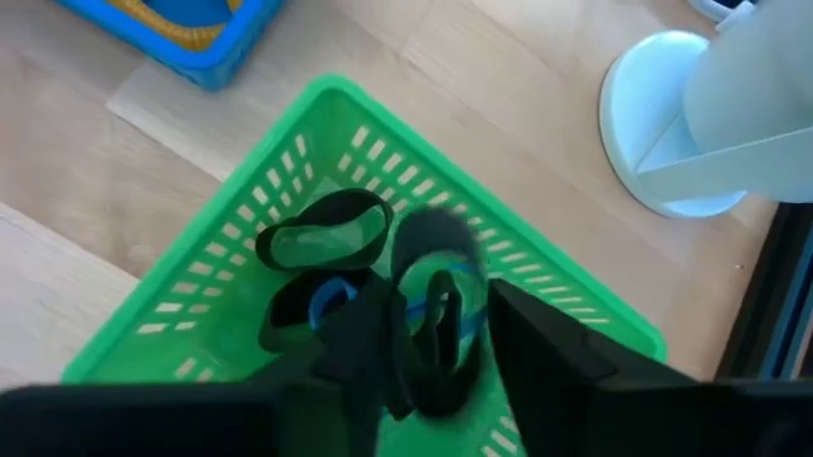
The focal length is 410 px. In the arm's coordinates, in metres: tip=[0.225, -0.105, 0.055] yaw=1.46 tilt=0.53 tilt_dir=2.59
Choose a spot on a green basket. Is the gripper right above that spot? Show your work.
Green basket: at (380, 254)
Spot straight below the gripper: (389, 287)
Gap right in the image ≈ -0.009 m
Gap up in the image ≈ 0.013 m
Image right, in the arm's axes = (cos(yaw), sin(yaw)) = (cos(1.46), sin(1.46)) = (0.111, 0.994)
Image up, in the arm's axes = (-sin(yaw), cos(yaw)) = (-0.994, 0.111)
Move = gap right × image right + gap up × image up = -0.009 × (0.111, 0.994) + 0.013 × (-0.994, 0.111) = (-0.014, -0.008) m
Goal = tip + move = (0.225, -0.105) + (-0.014, -0.008) = (0.211, -0.113) m
Length of the move = √((-0.014)² + (-0.008)²) = 0.016 m
Lined up (within 0.02 m)? 0.016 < 0.02, so yes
